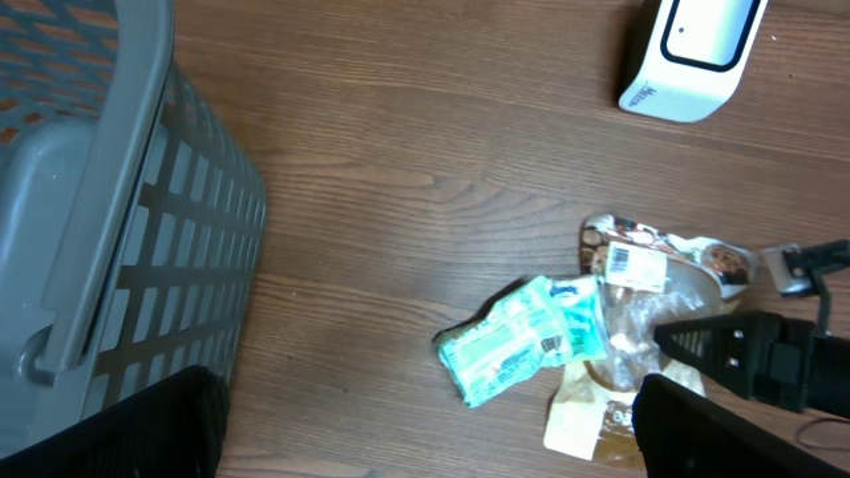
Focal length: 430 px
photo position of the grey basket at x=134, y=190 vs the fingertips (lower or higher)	Higher.
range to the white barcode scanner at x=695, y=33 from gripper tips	42.5 cm.
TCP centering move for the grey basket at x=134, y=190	Left by 10.6 cm, up by 2.0 cm.
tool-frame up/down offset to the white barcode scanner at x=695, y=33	Up by 7.0 cm.
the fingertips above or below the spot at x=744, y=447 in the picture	Above.
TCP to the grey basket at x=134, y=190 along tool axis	7.7 cm.
